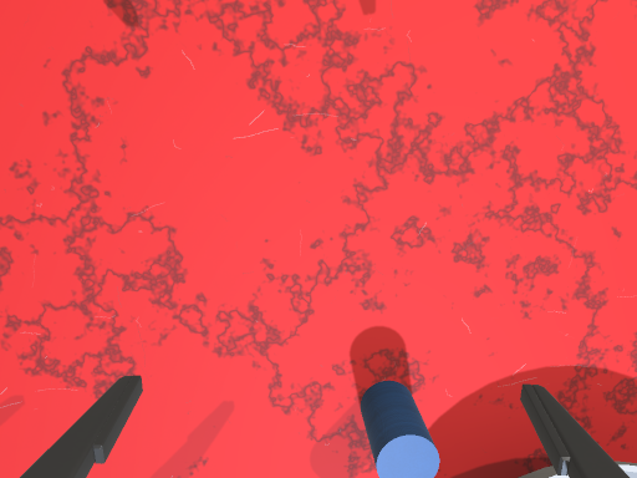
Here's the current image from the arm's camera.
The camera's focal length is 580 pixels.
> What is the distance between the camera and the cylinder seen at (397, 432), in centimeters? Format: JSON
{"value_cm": 23.6}
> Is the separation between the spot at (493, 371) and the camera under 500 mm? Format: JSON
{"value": true}
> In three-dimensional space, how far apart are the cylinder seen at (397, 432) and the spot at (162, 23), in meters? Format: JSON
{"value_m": 0.191}
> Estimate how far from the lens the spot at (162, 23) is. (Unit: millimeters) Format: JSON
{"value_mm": 236}
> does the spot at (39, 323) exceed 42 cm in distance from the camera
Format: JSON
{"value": false}
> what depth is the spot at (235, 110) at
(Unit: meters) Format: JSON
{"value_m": 0.245}
